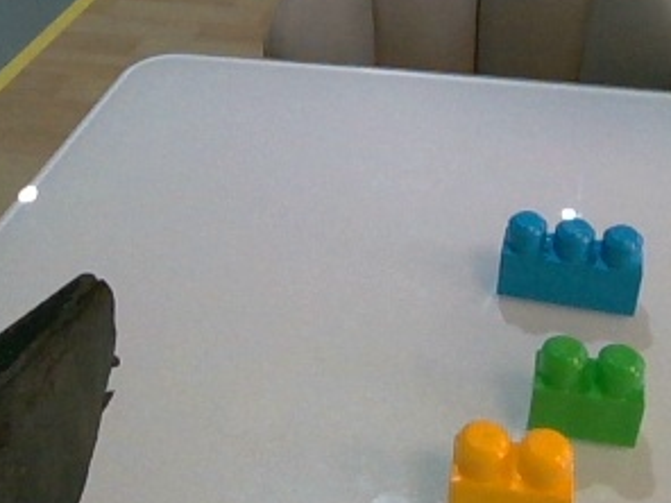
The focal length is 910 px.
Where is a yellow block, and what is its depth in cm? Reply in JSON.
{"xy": [511, 481], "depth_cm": 45.1}
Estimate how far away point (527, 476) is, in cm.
44.9
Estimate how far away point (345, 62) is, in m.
1.005
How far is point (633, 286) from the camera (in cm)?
60.3
